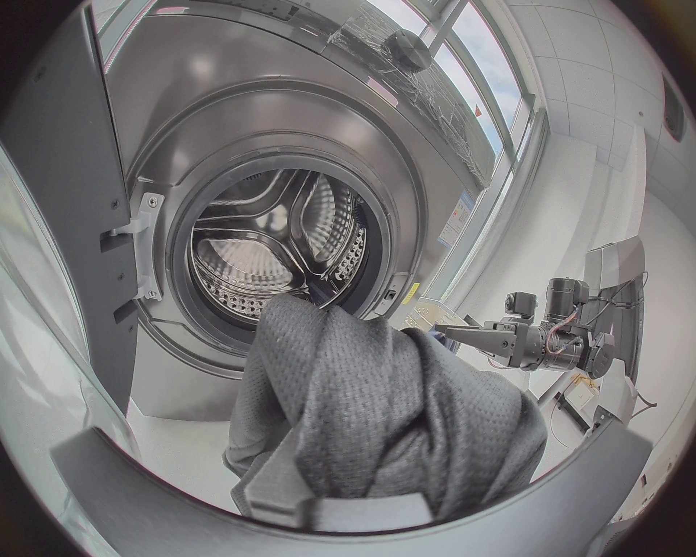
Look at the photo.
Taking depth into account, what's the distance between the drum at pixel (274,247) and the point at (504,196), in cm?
Roughly 230.8 cm
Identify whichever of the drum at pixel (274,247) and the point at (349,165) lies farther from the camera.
The drum at pixel (274,247)
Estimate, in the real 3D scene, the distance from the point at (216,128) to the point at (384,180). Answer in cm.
Roughly 20.4 cm
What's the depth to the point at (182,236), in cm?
Roughly 15.6 cm
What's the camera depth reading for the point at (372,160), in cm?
Roughly 21.0 cm
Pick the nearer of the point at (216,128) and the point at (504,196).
The point at (216,128)
